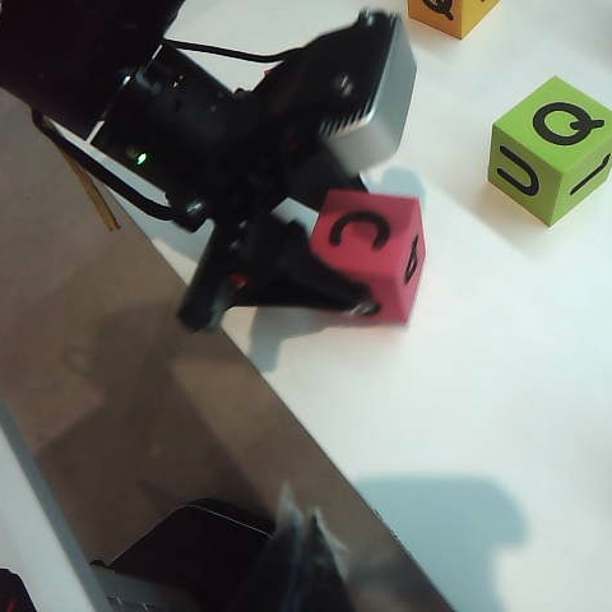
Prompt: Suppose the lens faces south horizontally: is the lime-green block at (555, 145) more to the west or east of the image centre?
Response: west

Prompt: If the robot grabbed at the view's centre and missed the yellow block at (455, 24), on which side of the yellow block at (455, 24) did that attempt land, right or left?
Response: left

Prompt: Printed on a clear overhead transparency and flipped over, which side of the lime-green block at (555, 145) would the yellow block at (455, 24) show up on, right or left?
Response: right

